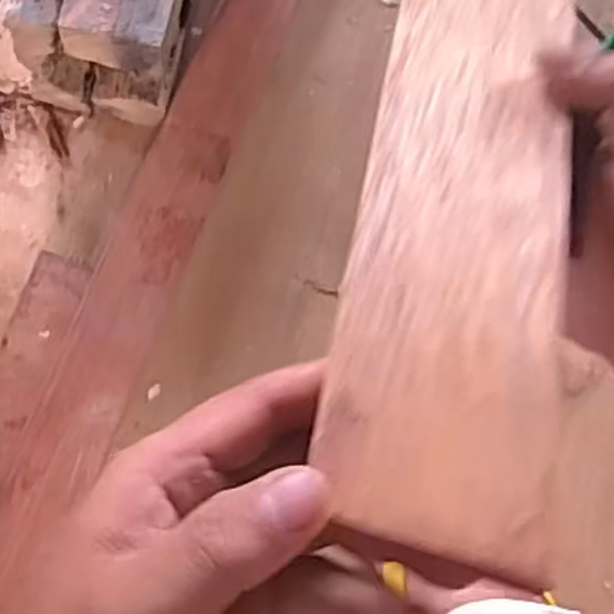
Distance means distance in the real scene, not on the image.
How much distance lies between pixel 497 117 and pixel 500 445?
0.122 meters

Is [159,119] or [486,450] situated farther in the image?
[159,119]

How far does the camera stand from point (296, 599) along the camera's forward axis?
0.258 metres

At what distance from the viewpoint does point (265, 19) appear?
698 millimetres

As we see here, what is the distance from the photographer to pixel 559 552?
0.658 meters

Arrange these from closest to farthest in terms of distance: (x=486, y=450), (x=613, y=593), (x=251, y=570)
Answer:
(x=251, y=570)
(x=486, y=450)
(x=613, y=593)

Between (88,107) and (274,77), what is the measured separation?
161 mm

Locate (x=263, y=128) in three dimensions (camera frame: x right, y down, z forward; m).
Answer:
(-0.037, -0.148, 0.680)

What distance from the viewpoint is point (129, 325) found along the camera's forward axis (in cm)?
63.5

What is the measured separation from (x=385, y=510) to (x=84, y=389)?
0.447 m

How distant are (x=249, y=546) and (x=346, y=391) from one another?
52mm

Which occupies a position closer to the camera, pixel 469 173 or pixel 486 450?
pixel 486 450

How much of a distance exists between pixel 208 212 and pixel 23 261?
0.524ft

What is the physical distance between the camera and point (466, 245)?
265 mm

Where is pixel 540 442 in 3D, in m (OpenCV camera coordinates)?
(0.059, 0.035, 0.235)

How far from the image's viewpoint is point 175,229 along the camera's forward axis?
65.4cm

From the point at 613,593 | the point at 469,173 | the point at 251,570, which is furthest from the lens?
the point at 613,593

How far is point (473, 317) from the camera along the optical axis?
25.1 cm

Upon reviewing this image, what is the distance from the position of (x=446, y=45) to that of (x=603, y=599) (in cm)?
48.6

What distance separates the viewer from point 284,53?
694 mm

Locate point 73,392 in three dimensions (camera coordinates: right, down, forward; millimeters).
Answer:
(-179, 65, 619)

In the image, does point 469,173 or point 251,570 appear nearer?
point 251,570

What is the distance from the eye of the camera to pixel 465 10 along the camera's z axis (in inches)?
12.71
